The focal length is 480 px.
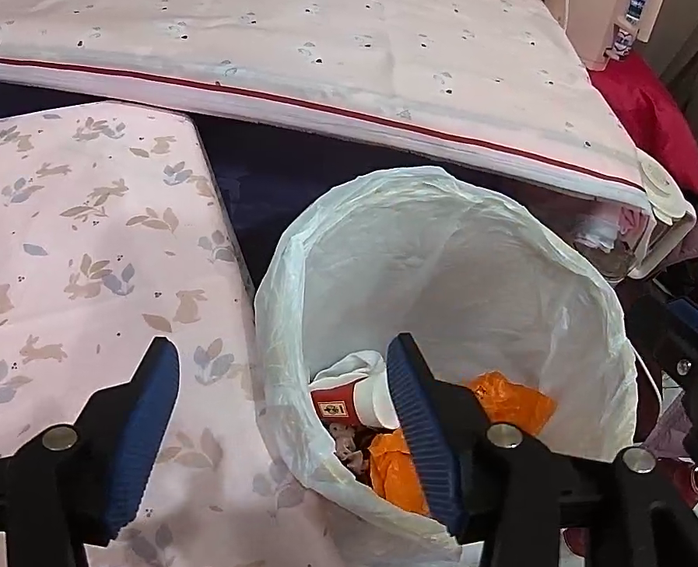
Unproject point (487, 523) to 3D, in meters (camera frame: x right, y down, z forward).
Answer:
(0.024, 0.041, 0.072)

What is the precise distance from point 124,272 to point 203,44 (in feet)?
0.756

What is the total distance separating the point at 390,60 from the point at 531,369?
0.305 metres

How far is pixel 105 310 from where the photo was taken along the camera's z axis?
0.252m

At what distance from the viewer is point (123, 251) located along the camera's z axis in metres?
0.277

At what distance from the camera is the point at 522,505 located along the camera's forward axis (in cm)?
6.7

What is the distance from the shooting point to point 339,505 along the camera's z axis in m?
0.213

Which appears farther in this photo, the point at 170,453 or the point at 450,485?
the point at 170,453

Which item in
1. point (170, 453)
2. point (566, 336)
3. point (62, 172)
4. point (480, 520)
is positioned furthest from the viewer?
point (566, 336)

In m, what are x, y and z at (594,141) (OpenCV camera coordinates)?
(0.238, -0.125, 0.399)

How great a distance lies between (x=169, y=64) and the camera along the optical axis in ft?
1.142

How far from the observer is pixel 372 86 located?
37.7 cm

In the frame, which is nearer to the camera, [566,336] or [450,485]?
[450,485]

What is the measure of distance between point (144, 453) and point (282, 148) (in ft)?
1.211

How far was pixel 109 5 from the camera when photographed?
40.4cm

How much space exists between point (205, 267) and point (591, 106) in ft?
1.437

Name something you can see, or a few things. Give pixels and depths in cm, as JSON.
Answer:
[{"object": "orange plastic bag", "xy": [505, 395], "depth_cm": 36.4}, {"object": "white bag", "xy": [443, 251], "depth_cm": 38.5}, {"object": "red-and-white paper cup", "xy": [345, 399], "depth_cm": 38.0}]

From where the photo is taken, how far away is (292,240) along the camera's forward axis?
28.0 centimetres
